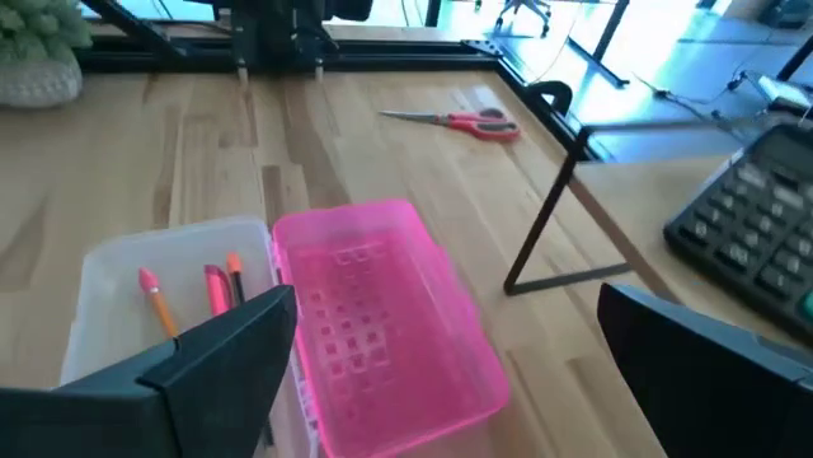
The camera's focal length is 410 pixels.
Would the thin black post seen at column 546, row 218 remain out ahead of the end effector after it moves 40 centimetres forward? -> no
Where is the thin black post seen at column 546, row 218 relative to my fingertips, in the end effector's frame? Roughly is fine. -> right: 0.09 metres, then down: 0.05 metres, then forward: 0.20 metres
